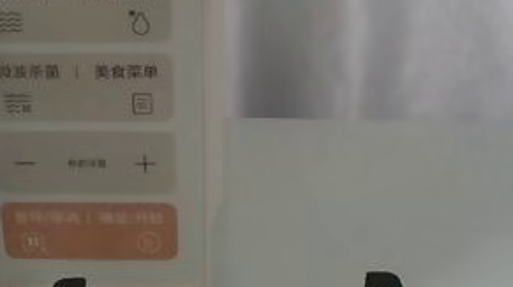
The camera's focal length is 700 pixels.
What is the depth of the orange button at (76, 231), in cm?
23.5
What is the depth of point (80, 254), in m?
0.236
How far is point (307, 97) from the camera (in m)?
0.583
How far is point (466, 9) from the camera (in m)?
0.550
